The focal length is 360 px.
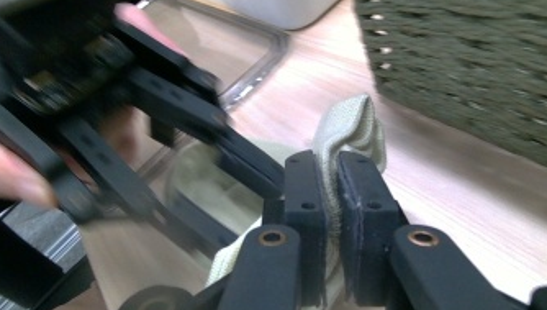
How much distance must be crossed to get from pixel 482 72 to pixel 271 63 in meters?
0.166

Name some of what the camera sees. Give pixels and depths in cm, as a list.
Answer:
- pale green sock (344, 135): 11.4 cm

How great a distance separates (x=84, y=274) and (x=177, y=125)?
35.2 centimetres

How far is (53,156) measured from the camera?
13.8 cm

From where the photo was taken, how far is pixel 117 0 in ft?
0.519

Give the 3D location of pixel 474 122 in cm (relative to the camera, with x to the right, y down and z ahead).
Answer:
(9.7, -1.6, 16.5)

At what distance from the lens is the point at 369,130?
0.412 ft

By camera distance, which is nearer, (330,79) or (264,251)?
(264,251)

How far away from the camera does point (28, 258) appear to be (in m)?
0.473

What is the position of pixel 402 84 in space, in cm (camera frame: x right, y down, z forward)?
(7.0, -3.8, 18.9)

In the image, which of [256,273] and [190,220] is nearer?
[256,273]

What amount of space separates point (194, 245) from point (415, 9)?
0.133 meters

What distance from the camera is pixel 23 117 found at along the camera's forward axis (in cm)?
14.6

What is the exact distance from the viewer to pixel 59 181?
13.7cm

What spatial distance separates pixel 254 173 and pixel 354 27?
0.527ft

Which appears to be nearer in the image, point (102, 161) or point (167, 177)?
point (102, 161)

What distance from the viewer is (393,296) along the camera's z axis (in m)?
0.070

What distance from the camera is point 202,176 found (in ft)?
0.651
